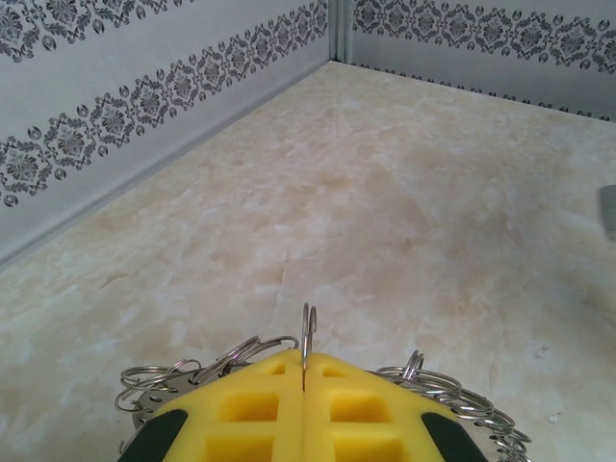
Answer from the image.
Of pixel column 165, row 240 and pixel column 537, row 64, which is a longer way from the camera?
=> Pixel column 537, row 64.
camera-to-pixel column 269, row 150 minus camera-to-pixel column 428, row 311 in mm?
=> ~203 mm.
Tell me how far into the scene pixel column 344, row 225 sits, measured from the camera. In mm, please.
=> ~427 mm.
How far is pixel column 526, row 159 from where the picture was taken in mm?
=> ~495 mm.
Estimate the true distance between pixel column 537, row 64 and pixel column 428, row 311. In mm, please.
=> ~532 mm.
Is it more than 550 mm from the camera to pixel column 421, row 275? Yes or no?
=> No.
